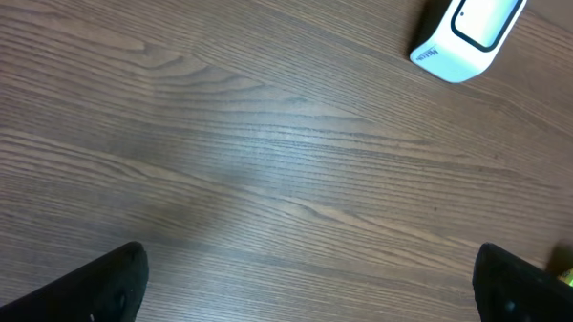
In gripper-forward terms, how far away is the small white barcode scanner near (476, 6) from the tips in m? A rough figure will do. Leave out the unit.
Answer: 0.33
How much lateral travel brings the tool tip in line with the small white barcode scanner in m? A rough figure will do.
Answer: 0.20 right
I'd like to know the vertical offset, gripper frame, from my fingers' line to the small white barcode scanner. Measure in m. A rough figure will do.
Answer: 0.07 up
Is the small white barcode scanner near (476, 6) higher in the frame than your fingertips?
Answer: yes
